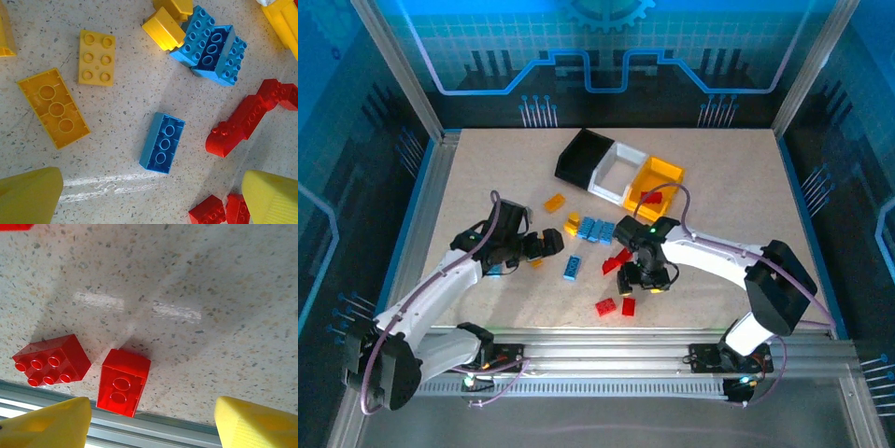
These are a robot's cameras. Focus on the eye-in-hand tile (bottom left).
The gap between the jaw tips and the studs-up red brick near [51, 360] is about 0.082 metres.
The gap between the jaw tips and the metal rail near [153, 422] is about 0.109 metres.
